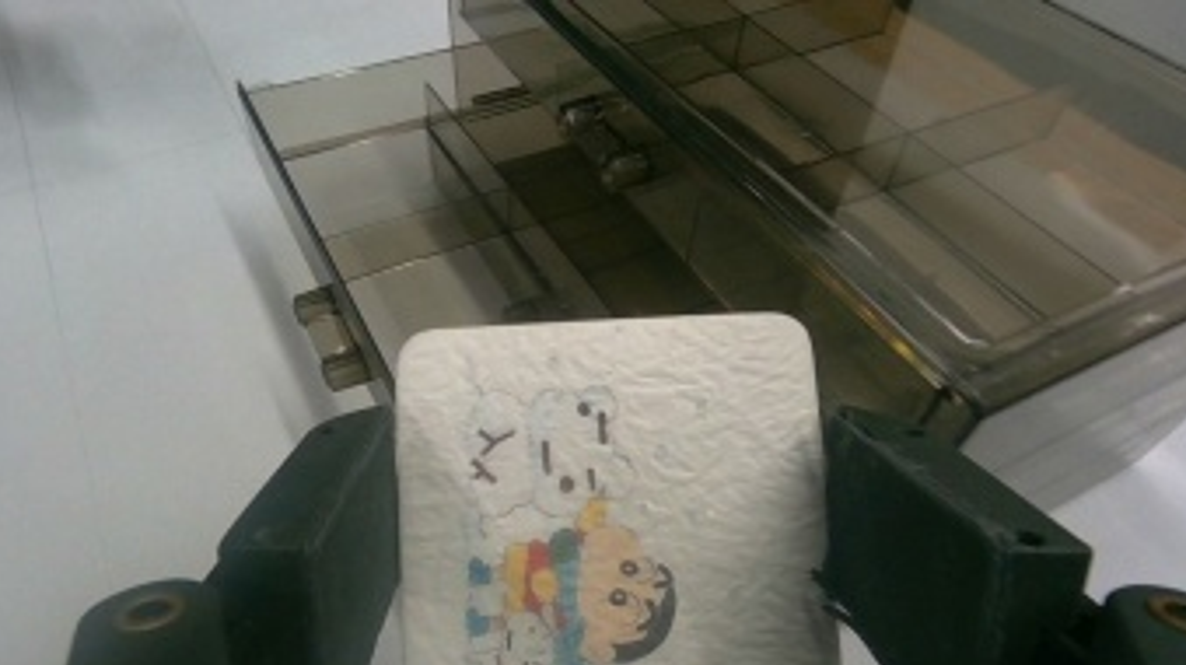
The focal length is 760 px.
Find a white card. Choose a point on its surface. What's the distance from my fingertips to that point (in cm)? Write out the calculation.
Where the fingertips would meet: at (604, 463), depth: about 11.2 cm
White card: at (620, 628), depth: about 8.6 cm
Forward = object depth - fingertip depth = 8.6 - 11.2 = -2.6 cm
Right of the fingertips: about 0.0 cm
Down from the fingertips: about 1.7 cm
Straight-line distance = sqrt(forward^2 + right^2 + down^2) = sqrt((-2.6)^2 + 0.0^2 + 1.7^2) = 3.1 cm
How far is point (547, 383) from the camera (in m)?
0.091
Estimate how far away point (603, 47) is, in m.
0.198
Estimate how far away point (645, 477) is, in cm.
8.9
